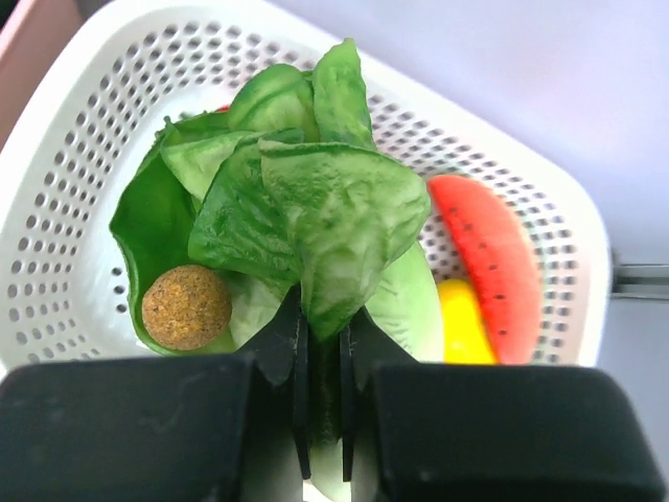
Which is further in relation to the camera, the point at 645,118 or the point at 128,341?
the point at 128,341

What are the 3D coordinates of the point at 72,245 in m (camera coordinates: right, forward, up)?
(-0.153, 0.236, 0.003)

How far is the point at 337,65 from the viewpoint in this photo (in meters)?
0.127

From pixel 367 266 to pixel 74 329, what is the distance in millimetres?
219

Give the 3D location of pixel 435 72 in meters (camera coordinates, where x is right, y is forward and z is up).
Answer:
(0.062, 0.253, 0.111)

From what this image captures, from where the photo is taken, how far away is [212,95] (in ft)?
0.903

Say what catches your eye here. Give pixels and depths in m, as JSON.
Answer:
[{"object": "lettuce", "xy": [314, 209], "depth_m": 0.095}, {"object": "white basket", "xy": [94, 136], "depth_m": 0.220}]

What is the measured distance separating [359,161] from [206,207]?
53 millimetres

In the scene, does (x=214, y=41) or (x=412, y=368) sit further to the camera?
(x=214, y=41)

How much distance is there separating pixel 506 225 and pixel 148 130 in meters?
0.261

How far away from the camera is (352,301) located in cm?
9.6

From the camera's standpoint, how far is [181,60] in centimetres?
24.3

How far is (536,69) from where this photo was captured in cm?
22.0

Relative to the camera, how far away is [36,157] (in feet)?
0.609

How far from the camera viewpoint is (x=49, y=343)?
0.214m

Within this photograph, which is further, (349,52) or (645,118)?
(645,118)

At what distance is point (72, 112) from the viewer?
19.8cm

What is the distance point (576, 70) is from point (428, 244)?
0.539ft
